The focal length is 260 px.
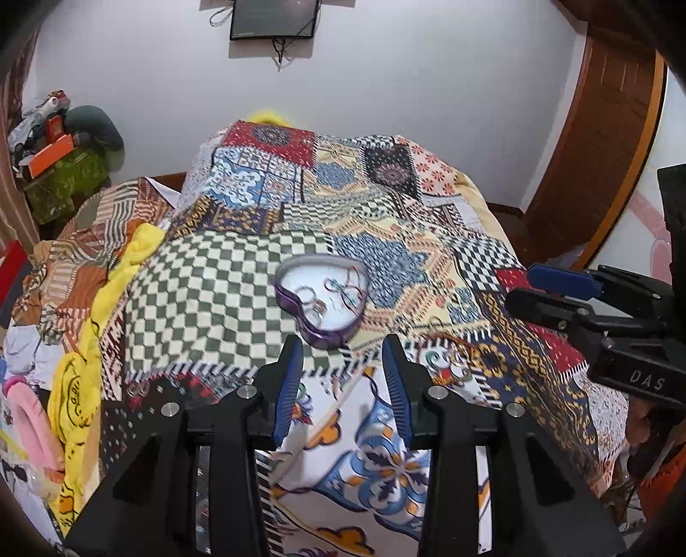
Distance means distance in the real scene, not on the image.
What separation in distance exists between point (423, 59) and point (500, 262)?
1.320 m

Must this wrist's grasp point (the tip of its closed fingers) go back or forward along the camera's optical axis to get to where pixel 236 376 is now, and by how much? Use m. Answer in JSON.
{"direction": "forward", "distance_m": 0.069}

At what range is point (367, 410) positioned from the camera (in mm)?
183

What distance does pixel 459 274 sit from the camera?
32.4 cm

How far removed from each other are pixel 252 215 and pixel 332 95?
1.131m

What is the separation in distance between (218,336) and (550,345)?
398 mm

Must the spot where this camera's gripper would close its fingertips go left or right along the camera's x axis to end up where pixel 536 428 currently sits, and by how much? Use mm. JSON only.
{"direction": "right", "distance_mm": 57}

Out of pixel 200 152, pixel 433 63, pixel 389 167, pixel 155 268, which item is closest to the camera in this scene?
pixel 155 268

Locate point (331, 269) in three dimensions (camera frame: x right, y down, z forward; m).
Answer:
(-0.014, -0.008, 0.289)

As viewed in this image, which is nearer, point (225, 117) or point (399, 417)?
point (399, 417)

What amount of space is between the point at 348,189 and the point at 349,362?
435 millimetres

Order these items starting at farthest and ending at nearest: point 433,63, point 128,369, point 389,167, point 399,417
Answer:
point 433,63, point 389,167, point 128,369, point 399,417

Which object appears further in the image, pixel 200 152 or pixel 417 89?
pixel 417 89

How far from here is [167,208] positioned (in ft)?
2.372

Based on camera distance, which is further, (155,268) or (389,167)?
(389,167)

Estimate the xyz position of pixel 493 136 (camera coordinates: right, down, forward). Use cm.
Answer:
(103.6, -96.8, 141.5)

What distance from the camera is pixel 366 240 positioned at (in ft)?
1.181

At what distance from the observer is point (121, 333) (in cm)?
22.5

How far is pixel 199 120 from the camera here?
3.493 ft

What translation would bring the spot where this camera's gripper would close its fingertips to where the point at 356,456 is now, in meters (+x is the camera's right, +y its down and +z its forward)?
(0.009, 0.092, 0.022)

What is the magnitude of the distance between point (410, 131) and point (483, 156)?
24.54 inches

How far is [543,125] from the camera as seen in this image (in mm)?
1328

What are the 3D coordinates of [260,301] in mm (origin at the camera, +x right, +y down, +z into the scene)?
(-89, 28, 273)

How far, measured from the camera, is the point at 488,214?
2.041 feet

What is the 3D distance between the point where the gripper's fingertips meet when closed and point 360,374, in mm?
99

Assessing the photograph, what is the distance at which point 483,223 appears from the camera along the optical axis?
582mm

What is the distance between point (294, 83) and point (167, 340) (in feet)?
4.400
